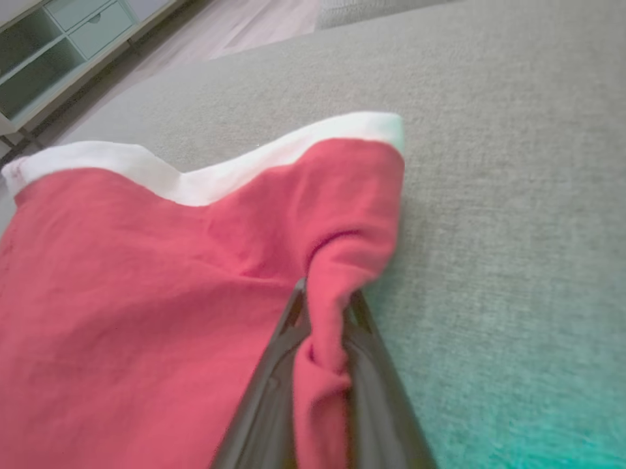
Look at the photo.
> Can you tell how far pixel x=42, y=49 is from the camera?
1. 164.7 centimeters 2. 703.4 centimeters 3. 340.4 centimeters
1
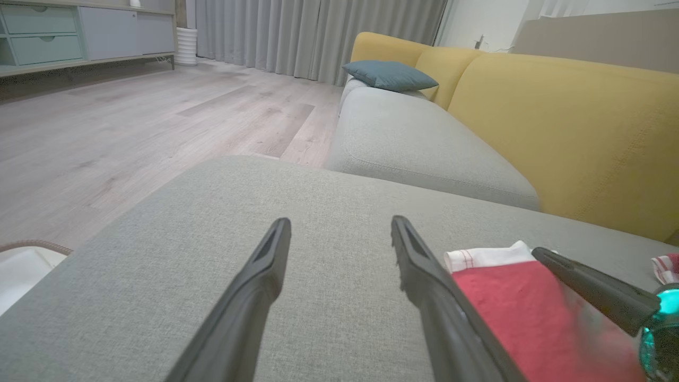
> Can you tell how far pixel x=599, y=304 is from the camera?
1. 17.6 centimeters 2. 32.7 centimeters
1
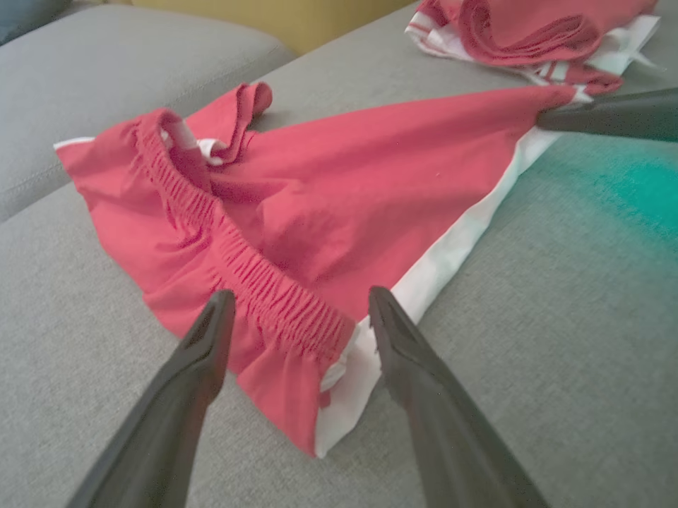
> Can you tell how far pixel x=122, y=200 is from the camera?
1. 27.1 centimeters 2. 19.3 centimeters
2
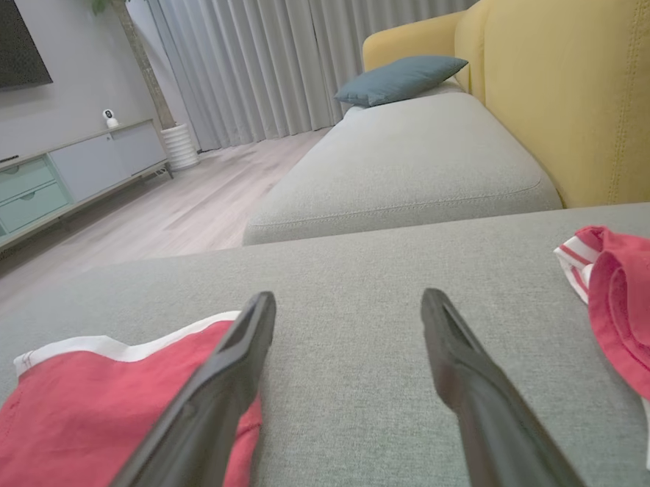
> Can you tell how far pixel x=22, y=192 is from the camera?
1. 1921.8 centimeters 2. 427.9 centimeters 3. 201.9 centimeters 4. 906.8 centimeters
3
